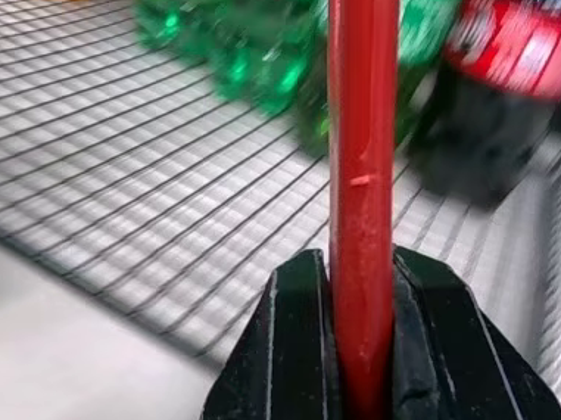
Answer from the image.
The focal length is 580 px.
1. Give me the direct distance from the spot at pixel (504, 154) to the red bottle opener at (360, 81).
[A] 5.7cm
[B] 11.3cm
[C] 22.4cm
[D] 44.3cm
C
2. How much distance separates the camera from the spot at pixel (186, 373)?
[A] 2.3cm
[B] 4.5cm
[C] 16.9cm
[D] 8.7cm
C
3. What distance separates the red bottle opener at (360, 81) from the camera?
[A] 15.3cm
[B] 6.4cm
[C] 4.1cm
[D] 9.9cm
B
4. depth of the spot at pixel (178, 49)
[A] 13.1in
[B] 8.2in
A
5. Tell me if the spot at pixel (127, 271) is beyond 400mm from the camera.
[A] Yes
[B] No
B
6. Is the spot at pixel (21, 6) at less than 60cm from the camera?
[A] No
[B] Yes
B
